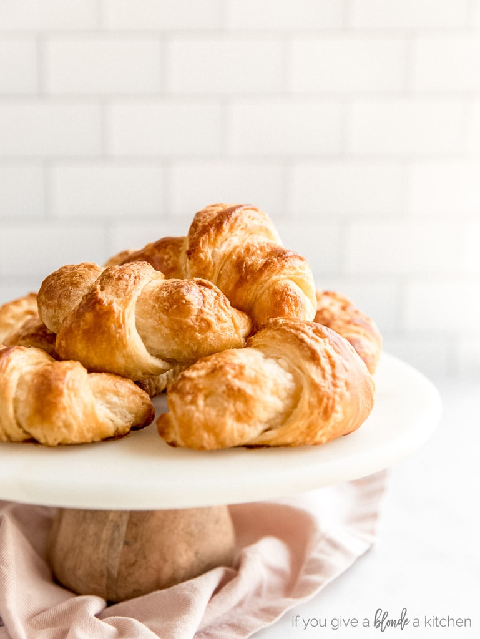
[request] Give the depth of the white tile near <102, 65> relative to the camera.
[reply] 1.39m.
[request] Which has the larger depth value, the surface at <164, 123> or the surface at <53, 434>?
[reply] The surface at <164, 123>.
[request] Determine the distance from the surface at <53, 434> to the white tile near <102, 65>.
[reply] 0.71m.
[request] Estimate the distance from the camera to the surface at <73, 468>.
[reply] 0.80m.
